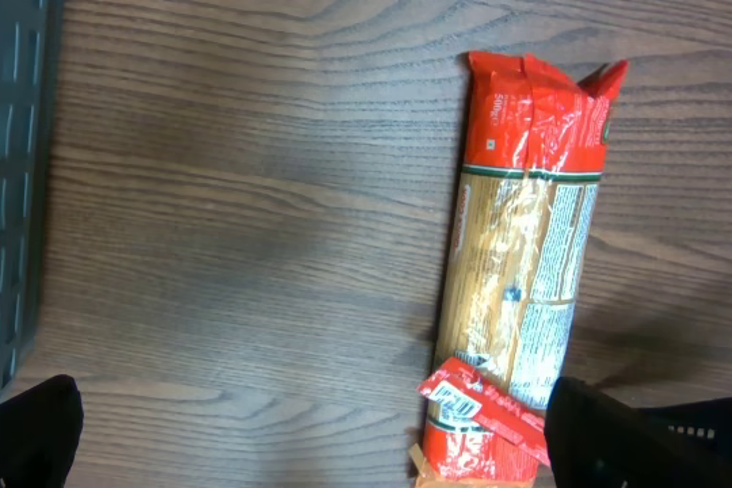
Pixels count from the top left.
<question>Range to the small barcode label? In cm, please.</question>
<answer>30.1 cm</answer>
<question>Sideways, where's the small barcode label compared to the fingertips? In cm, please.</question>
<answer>10.2 cm right</answer>
